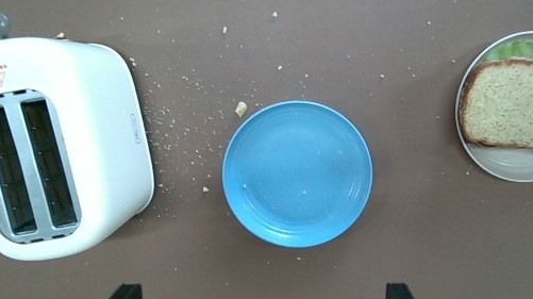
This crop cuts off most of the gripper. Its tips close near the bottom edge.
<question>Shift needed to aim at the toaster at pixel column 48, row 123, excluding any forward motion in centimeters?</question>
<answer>Left 23.4 cm, then up 5.3 cm</answer>
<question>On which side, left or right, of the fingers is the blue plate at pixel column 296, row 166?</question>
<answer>Right</answer>
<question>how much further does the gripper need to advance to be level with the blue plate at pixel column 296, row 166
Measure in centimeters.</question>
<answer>About 39.8 cm</answer>
